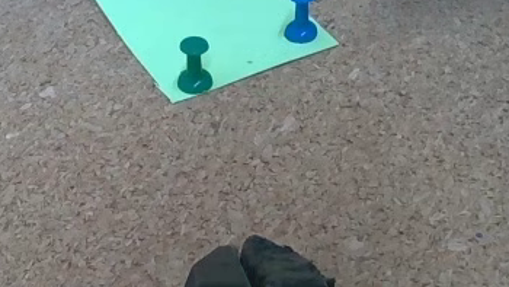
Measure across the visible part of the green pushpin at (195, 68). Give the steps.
Real span ≈ 1.4 cm
Edges: (195, 37), (195, 93)
Span in pixels = 93 - 37 = 56 px
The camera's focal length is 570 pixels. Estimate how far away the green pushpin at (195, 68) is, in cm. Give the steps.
Depth = focal length * real span / span in pixels = 570 * 1.4 / 56 = 14.2 cm
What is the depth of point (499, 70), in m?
0.141
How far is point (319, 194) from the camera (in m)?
0.120
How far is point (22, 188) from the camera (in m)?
0.126
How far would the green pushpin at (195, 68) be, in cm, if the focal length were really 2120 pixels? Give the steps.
Depth = focal length * real span / span in pixels = 2120 * 1.4 / 56 = 53.0 cm
